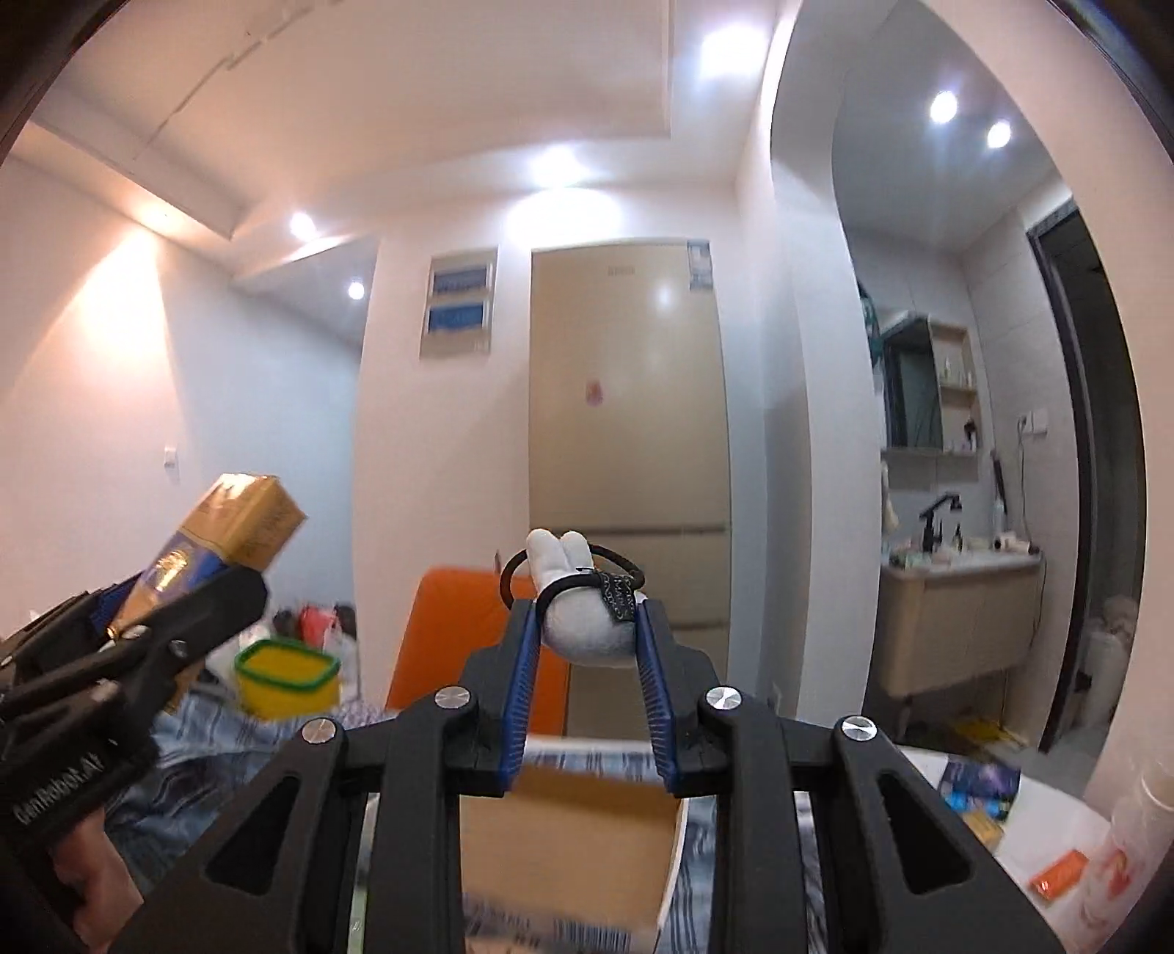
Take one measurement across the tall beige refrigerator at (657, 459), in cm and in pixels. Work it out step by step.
True span ≈ 50.7 cm
Edge pixels: (529, 461), (728, 458)
Apparent span = √((728 − 529)² + (461 − 458)²) = 199 px
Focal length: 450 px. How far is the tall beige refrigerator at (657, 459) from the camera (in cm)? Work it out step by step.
Distance from the camera = focal length × true span / apparent span = 450 × 50.7 / 199 = 114.6 cm
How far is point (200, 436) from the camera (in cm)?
190.3
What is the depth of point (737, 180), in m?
1.529
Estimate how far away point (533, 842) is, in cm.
30.0
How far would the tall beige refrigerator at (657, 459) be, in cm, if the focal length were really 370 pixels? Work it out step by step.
Distance from the camera = focal length × true span / apparent span = 370 × 50.7 / 199 = 94.3 cm
